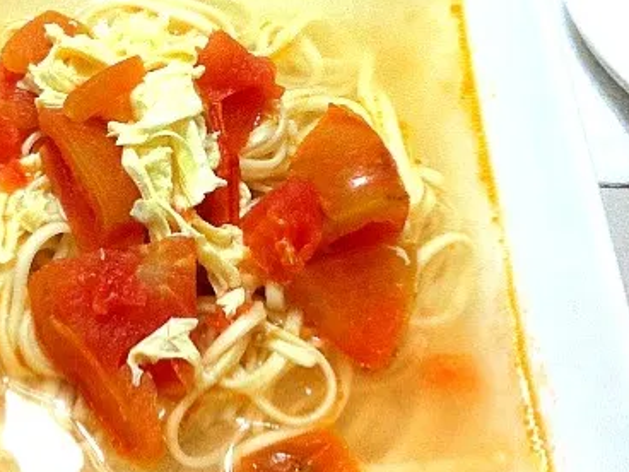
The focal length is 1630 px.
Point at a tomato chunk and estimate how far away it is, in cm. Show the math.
Position in the image: (113, 327)
Edges: (115, 250), (120, 454)
Size in the image = √((120 − 115)² + (454 − 250)²) = 204 px
Actual size ≈ 4.8 cm
Distance = focal length × actual size ÷ size in the image = 1630 × 4.8 ÷ 204 = 38.4 cm
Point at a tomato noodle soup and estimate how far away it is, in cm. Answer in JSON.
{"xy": [164, 255], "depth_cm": 38.6}
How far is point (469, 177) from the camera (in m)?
0.422
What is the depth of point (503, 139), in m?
0.419
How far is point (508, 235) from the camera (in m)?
0.408
